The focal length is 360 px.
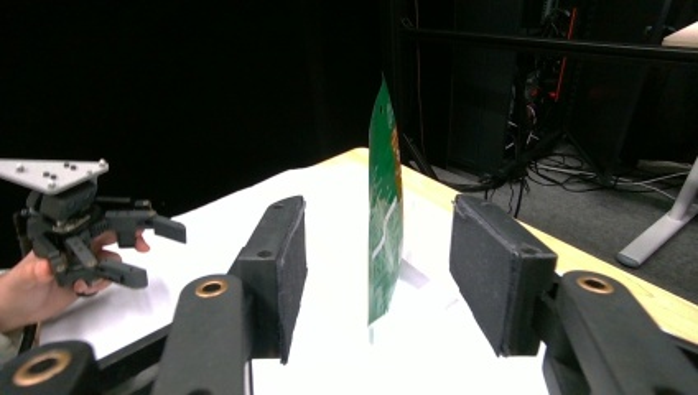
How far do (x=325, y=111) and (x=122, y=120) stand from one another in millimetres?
742

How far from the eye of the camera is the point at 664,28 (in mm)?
1245

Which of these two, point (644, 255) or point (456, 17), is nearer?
point (644, 255)

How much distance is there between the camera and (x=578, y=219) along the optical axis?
1519 mm

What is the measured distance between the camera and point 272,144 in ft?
4.788

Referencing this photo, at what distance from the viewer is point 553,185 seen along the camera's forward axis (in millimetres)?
1751

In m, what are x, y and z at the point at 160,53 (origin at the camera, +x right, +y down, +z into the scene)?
(-0.584, -0.447, 1.105)

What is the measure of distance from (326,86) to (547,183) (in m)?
1.180

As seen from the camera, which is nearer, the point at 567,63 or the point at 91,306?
the point at 91,306

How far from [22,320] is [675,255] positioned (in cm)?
179.0

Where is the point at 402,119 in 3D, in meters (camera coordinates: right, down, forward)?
(0.241, -0.348, 1.600)

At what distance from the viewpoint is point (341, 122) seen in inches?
62.65

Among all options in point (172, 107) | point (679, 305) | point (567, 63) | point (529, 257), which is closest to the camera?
point (529, 257)

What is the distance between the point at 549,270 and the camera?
0.231 feet

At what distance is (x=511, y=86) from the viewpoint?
1.564 meters

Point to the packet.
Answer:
(384, 214)

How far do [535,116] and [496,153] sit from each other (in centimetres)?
38.1

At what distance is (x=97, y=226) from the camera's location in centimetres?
36.7
